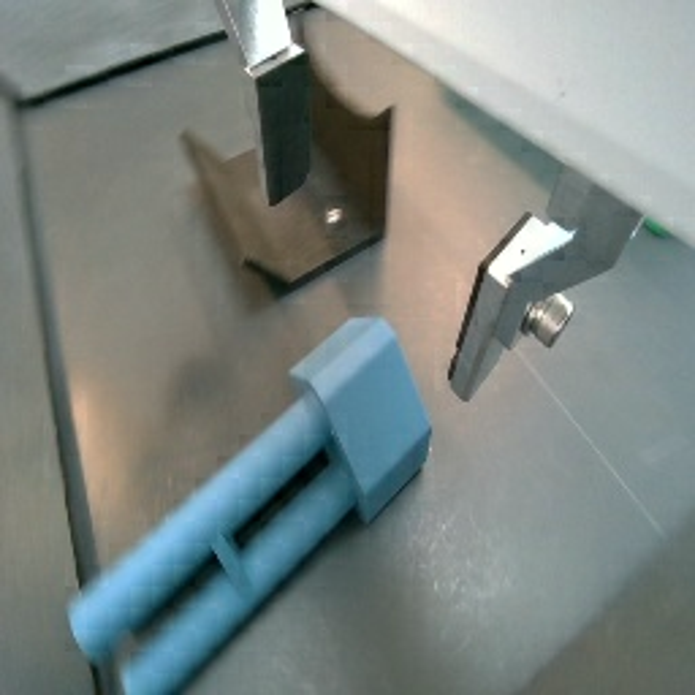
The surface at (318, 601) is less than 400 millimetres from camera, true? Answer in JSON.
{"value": true}

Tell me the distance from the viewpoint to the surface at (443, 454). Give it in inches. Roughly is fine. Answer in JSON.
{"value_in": 9}

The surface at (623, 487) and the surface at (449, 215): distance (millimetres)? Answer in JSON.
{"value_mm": 175}

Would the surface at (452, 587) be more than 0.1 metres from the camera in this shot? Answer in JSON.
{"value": true}

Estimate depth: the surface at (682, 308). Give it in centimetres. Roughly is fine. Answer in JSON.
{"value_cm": 27}

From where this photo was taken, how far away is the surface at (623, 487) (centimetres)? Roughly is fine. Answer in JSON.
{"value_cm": 22}

